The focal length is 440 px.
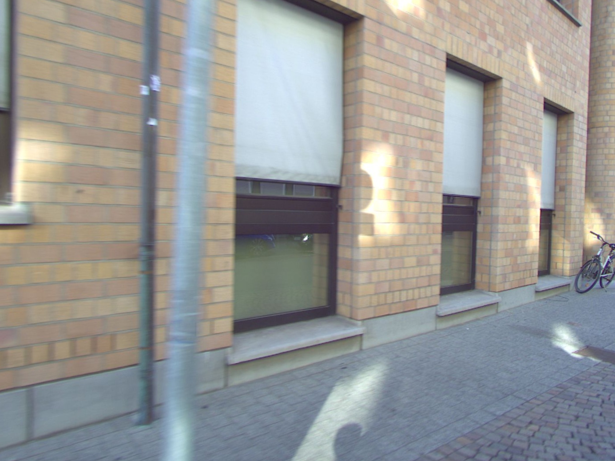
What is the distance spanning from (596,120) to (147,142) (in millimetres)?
10913

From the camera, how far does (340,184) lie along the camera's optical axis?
4898mm

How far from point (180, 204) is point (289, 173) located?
1.32 meters

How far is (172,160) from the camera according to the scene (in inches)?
134

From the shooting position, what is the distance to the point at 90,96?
3045mm

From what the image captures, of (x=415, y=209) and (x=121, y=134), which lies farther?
(x=415, y=209)

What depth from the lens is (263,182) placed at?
4540mm

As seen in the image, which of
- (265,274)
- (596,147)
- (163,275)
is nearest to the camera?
(163,275)

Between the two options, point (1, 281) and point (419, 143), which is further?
point (419, 143)

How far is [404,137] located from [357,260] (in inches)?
59.0

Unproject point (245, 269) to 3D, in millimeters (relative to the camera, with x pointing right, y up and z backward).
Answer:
(-617, -371, -4477)

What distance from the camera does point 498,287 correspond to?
6.58 meters

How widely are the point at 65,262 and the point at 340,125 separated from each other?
2977mm

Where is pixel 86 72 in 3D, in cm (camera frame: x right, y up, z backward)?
(-149, 103, -304)

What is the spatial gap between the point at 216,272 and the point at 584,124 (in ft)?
27.4

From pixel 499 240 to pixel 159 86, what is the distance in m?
5.36

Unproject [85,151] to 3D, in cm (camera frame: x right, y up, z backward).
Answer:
(-149, 51, -304)

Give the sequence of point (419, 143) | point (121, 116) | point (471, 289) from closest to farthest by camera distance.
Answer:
1. point (121, 116)
2. point (419, 143)
3. point (471, 289)

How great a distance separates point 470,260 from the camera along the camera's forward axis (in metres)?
6.91

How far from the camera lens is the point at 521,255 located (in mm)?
7025

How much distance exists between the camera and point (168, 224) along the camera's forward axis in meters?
3.40

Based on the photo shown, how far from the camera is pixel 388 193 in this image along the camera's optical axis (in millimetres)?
4928

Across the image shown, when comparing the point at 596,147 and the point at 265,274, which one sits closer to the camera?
the point at 265,274
